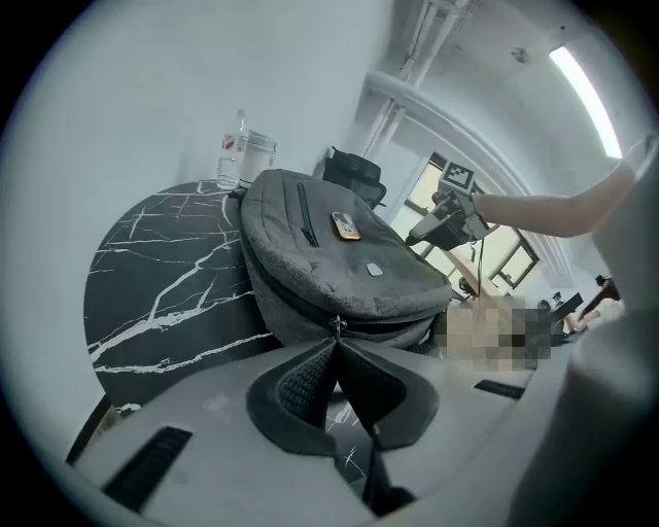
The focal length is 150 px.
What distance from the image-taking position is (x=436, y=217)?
10.31 inches

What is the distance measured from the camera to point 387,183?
2002 millimetres

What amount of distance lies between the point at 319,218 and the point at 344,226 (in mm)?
53

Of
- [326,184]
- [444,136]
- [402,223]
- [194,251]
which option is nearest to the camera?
[194,251]

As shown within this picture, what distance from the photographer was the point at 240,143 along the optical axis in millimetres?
321

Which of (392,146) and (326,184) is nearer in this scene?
(326,184)

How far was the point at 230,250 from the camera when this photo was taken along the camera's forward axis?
22.2cm

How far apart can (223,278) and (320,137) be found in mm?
1510

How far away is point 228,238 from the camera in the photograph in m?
0.240

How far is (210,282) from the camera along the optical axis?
167mm

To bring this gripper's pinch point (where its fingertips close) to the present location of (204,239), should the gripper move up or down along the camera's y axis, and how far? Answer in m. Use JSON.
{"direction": "up", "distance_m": 0.094}

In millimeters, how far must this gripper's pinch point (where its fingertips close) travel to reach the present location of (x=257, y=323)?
106

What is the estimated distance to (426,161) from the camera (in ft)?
5.755

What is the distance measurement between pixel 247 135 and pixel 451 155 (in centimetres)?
263.9

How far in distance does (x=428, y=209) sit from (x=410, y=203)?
35.3 centimetres

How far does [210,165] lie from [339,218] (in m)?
0.477

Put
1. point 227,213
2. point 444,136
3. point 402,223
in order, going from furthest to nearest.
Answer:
point 402,223 > point 444,136 > point 227,213

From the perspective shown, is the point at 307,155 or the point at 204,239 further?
the point at 307,155

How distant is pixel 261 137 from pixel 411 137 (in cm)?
224.5

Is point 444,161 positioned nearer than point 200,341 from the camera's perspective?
No

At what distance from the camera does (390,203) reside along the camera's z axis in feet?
7.028

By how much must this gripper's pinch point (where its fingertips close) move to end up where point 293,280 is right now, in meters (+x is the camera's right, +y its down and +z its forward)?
(-0.040, -0.039, 0.016)

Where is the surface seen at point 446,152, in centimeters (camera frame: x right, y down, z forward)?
(163.1, -158.8, 163.7)

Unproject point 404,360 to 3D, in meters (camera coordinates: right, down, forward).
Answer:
(0.036, 0.050, 0.067)

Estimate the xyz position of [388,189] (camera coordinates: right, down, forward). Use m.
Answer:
(0.813, -1.065, 2.044)

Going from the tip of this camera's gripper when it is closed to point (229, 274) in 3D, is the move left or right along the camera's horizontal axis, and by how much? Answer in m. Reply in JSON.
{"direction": "left", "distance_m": 0.150}

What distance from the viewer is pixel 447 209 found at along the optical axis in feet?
0.816
